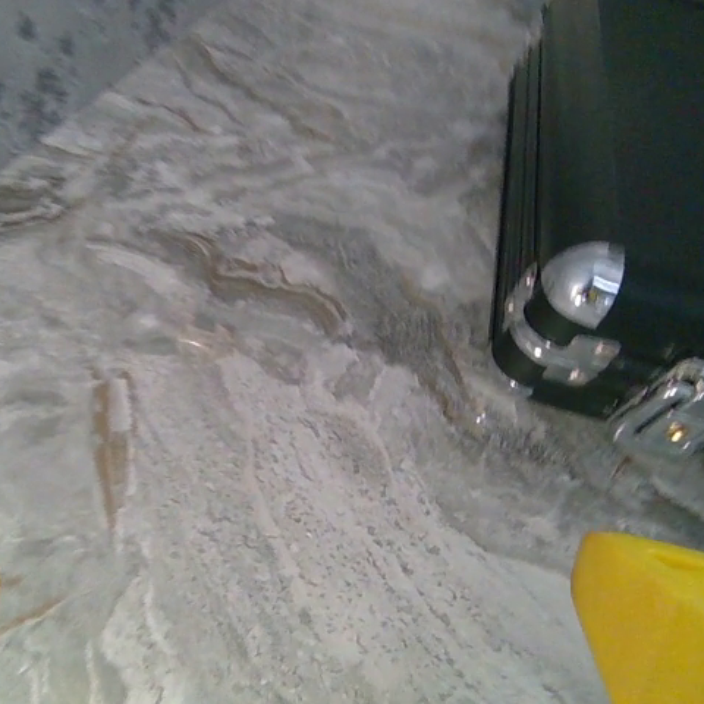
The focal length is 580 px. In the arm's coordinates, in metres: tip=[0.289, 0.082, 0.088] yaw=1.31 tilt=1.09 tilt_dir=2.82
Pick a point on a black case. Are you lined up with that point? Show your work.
Black case: pixel (612, 321)
Going straight down, the gripper lands at: (245, 648)
Gap right in the picture ≈ 0.092 m
Gap up in the picture ≈ 0.071 m
Picture right, in the arm's axes = (cos(yaw), sin(yaw)) = (cos(1.31), sin(1.31)) = (0.258, 0.966)
Picture up, in the arm's axes = (-sin(yaw), cos(yaw)) = (-0.966, 0.258)
Move = gap right * picture right + gap up * picture up = 0.092 * (0.258, 0.966) + 0.071 * (-0.966, 0.258) = (-0.045, 0.107) m
New position = tip + move = (0.289, 0.082) + (-0.045, 0.107) = (0.244, 0.189) m
Distance to move = sqrt((-0.045)^2 + 0.107^2) = 0.116 m
Lined up (within 0.02 m)? 0.116 >= 0.02, so no
